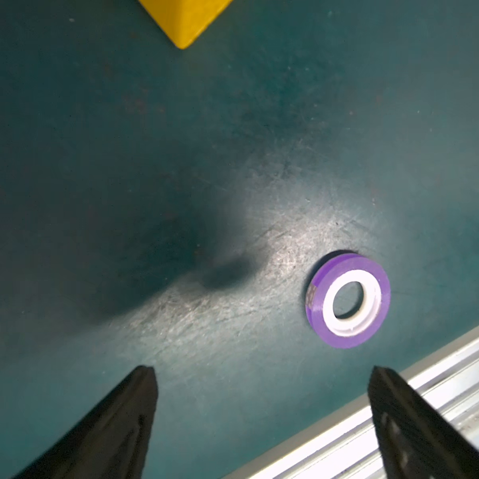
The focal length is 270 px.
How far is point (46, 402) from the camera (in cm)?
12.5
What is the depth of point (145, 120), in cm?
11.4
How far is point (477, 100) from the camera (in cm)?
16.0
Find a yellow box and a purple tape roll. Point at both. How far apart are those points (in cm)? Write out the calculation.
Yellow box: at (184, 18), depth ≈ 9.5 cm
Purple tape roll: at (343, 333), depth ≈ 16.0 cm
Gap across the image ≈ 14.9 cm
Depth gap = 16.0 - 9.5 = 6.5 cm
Straight-line distance = √(gap across the image² + depth gap²) = √(14.9² + 6.5²) = 16.3 cm
